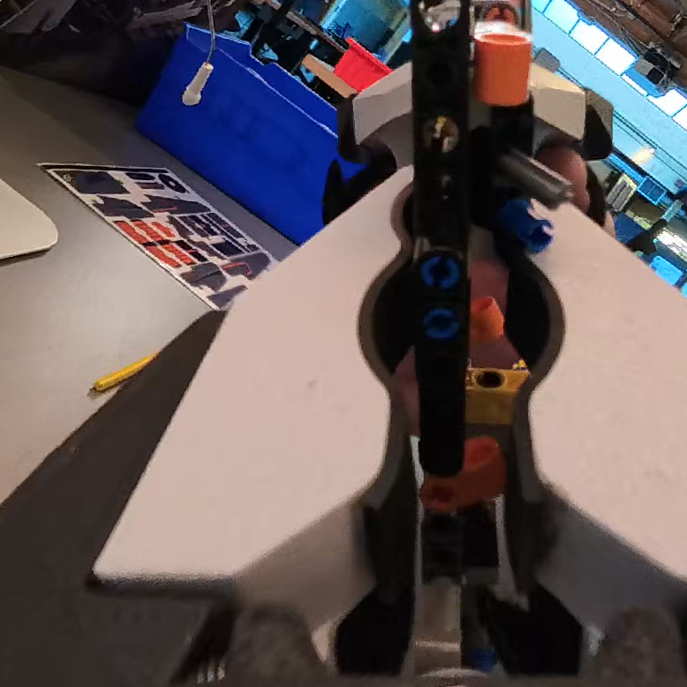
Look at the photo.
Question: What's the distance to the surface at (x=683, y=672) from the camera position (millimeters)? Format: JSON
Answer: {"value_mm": 61}

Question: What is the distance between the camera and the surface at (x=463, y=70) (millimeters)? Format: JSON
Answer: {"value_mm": 89}

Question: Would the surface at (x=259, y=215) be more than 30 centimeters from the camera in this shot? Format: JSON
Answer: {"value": true}

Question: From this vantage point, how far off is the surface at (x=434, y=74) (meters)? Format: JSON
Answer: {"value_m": 0.091}

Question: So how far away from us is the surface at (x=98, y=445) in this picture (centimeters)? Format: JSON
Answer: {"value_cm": 8.3}

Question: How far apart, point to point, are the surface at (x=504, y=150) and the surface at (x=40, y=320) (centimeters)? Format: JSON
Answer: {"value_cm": 27.9}

